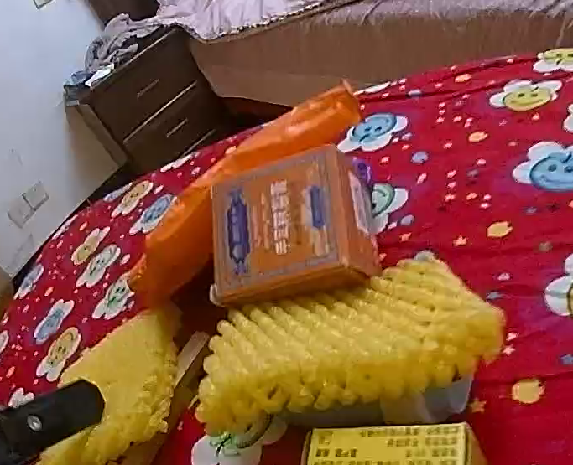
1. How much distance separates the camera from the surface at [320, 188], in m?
Around 0.166 m.
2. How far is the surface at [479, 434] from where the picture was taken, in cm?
Around 12.6 cm.
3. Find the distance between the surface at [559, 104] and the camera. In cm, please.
Around 23.0 cm.
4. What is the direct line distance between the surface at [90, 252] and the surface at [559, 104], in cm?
Around 32.9 cm.
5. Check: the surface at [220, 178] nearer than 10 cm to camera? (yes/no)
No.
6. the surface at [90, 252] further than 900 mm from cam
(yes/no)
No.
